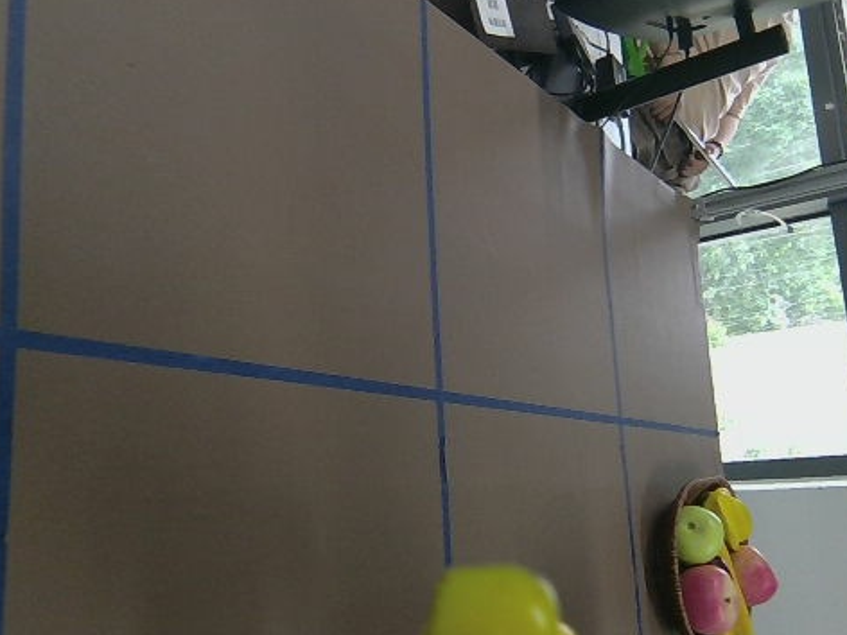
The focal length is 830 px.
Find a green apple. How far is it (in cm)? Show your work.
Pixel: (697, 526)
Edge pixels: (699, 508), (699, 562)
Size in the image = 562 - 508 = 54 px
Real size: about 6.5 cm
Depth = focal length * real size / size in the image = 830 * 6.5 / 54 = 99.9 cm
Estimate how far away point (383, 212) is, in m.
0.680
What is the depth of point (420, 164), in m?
0.732
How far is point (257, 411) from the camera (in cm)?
54.5
